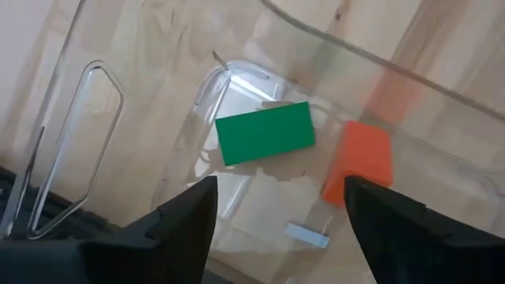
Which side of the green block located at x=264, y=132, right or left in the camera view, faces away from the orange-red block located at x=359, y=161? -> left
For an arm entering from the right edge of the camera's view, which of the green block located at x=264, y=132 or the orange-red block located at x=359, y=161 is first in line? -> the orange-red block
